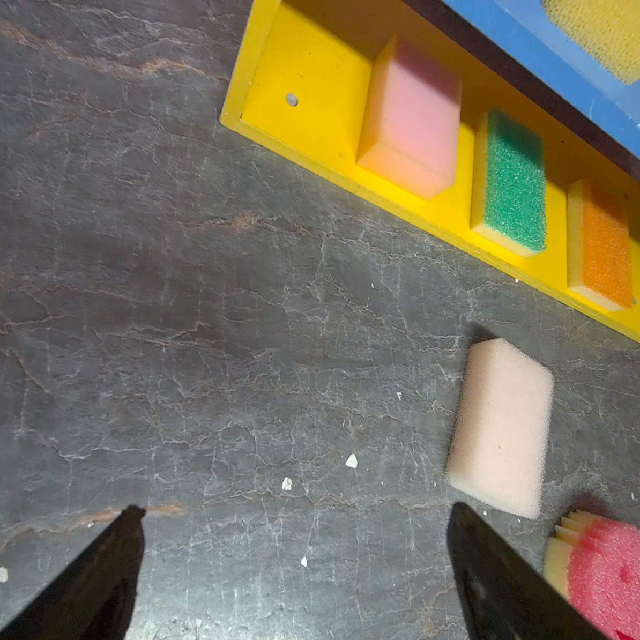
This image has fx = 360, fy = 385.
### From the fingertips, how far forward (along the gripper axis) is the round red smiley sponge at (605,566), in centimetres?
10.1

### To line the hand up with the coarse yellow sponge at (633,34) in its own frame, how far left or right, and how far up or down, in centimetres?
right by 15.9, up by 12.3

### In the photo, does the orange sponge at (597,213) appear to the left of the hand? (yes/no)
No

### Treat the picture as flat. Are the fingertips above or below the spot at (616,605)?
Above

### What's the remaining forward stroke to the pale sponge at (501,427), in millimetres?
145

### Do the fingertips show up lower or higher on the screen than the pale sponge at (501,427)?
Lower

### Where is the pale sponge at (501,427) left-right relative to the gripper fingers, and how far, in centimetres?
right by 15.6

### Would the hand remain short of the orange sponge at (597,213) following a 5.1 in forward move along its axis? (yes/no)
Yes

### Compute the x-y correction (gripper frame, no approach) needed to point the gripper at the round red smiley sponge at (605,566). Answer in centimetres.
right by 23.5, down by 19.0

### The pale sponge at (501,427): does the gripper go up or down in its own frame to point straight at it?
down

